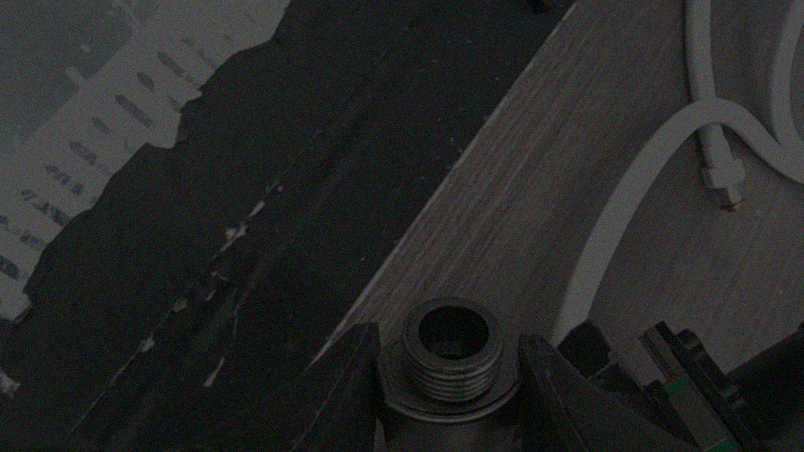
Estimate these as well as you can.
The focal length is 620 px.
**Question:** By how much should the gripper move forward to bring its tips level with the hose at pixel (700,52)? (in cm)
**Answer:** 26.4 centimeters

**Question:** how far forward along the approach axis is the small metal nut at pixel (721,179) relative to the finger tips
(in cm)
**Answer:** 21.7 centimeters

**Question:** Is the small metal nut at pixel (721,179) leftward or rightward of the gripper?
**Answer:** right

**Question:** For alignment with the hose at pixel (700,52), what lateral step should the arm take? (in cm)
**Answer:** 15.0 centimeters to the right

